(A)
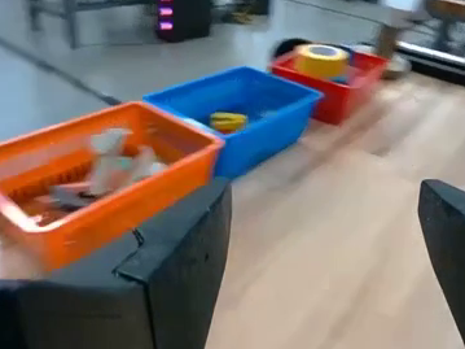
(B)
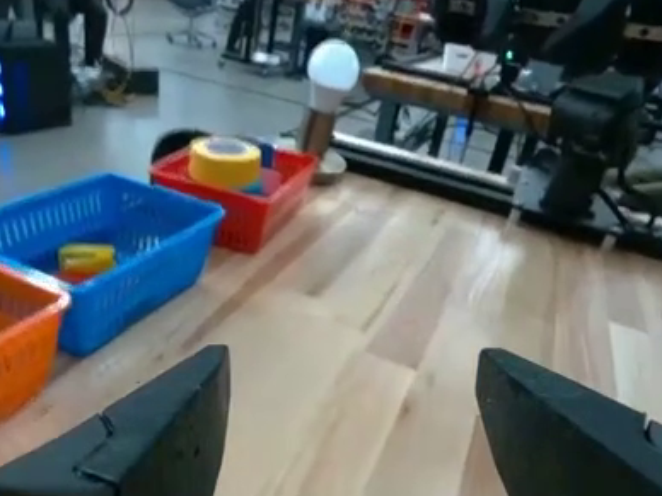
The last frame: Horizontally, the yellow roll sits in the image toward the left.
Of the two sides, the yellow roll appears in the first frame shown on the right.
